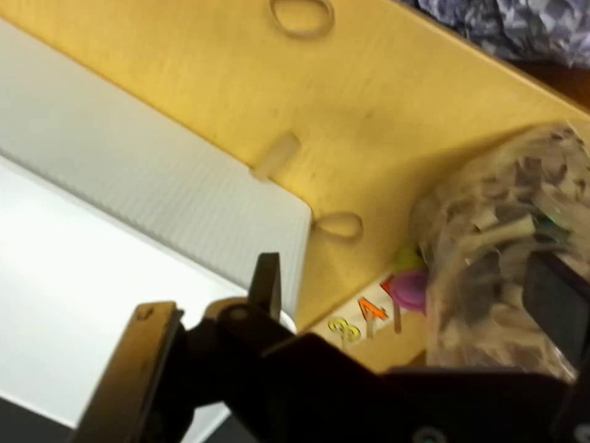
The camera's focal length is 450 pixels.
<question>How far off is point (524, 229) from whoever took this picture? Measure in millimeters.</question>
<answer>294 mm</answer>
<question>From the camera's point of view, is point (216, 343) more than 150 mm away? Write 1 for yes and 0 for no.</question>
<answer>0</answer>
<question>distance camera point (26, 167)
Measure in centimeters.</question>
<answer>30 cm</answer>
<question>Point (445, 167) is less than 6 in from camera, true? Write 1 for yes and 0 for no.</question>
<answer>0</answer>
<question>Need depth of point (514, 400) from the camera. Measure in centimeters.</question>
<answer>8 cm</answer>
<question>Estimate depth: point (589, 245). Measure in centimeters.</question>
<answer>29 cm</answer>
